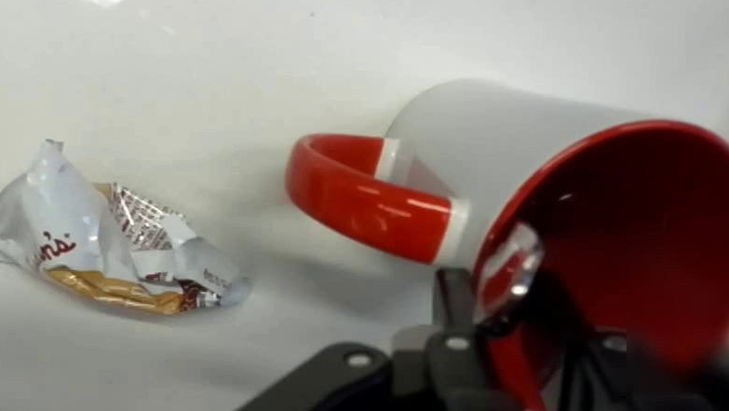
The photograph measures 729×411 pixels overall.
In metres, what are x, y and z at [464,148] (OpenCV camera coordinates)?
(0.029, -0.016, 0.197)

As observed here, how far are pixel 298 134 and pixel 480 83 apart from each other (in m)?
0.073

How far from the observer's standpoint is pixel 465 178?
7.06 inches

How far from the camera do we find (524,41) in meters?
0.266

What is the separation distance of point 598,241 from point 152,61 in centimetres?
16.2

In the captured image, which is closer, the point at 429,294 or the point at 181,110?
the point at 181,110

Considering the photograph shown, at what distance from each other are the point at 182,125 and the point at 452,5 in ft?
0.352

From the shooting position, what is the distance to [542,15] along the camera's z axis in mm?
265

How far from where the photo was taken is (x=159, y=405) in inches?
11.22

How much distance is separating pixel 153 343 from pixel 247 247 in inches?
2.20

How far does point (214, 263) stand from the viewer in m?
0.233

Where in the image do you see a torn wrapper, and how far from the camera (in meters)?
(115,242), 0.234 meters

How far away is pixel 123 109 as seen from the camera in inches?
9.51

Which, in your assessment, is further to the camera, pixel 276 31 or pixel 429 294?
pixel 429 294

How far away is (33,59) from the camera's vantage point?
230 mm

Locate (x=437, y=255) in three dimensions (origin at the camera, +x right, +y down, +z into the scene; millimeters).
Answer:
(18, 13, 169)

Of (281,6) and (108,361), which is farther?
(108,361)

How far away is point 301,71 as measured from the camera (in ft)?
0.823
